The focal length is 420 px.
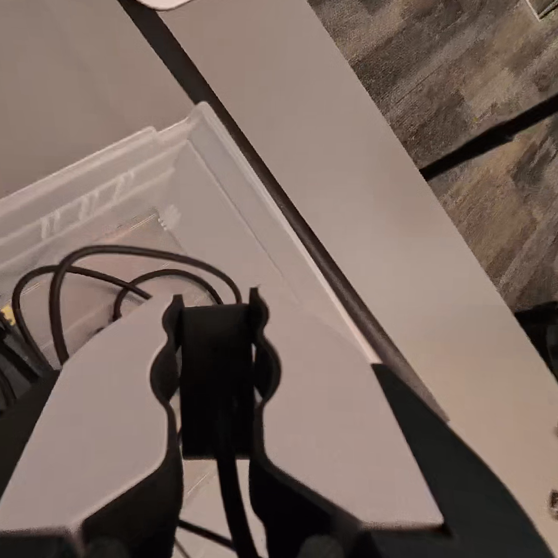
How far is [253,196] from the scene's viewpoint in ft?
0.782

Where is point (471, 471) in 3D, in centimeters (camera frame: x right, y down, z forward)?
(3.2, 3.4, 7.4)

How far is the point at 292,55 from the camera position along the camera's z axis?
413mm

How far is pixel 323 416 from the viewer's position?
8.2cm

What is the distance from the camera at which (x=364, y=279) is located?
1.310 feet

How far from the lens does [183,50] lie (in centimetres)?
35.2

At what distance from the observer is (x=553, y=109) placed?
0.731 meters

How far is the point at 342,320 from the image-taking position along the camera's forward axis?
0.245m

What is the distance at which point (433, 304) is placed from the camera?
1.442 feet

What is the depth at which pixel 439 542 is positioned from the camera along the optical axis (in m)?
0.062
